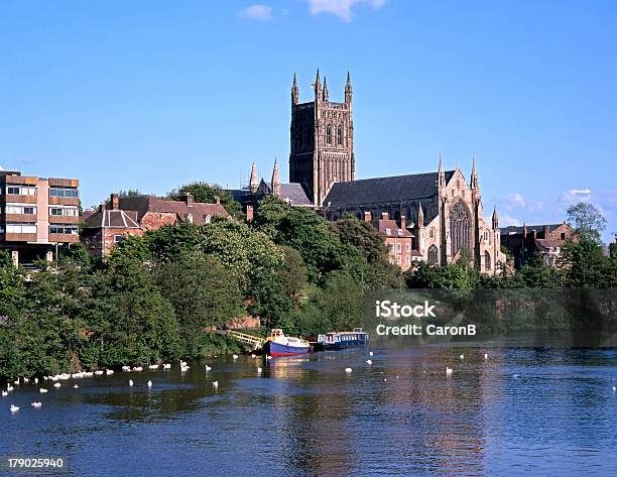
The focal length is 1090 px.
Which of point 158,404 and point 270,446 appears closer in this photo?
point 270,446

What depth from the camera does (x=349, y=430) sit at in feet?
225

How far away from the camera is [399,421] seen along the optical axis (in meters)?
72.0

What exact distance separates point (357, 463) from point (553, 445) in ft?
41.2

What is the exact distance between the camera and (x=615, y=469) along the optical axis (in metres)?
57.5

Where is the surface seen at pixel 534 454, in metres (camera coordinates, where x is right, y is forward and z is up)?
(12.63, 61.00, -12.04)

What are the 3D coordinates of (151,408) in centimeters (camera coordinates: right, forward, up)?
(-1089, 7594, -1183)

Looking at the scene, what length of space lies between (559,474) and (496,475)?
3.26m

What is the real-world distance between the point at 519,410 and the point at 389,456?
1841 centimetres

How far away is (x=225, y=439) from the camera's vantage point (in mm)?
65500

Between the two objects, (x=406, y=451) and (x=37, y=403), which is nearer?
(x=406, y=451)

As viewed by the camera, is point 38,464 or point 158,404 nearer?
point 38,464

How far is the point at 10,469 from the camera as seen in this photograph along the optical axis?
188ft

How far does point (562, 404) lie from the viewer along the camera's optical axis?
3098 inches

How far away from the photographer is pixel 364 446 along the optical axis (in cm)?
6319

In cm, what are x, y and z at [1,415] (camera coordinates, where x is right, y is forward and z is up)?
(-2001, 7125, -1156)

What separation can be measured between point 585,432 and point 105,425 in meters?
30.1

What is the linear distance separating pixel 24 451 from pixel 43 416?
10.00 meters

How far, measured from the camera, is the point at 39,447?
62.4 metres

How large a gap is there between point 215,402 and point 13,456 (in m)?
21.4

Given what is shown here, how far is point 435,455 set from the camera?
6100 cm
